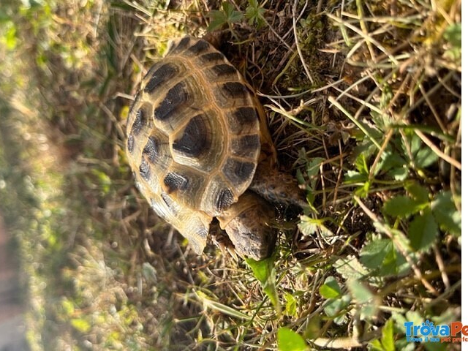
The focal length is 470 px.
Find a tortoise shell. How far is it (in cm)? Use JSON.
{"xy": [194, 137], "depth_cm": 26.9}
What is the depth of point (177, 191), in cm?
27.9
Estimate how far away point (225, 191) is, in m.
0.269
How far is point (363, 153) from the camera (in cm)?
23.2
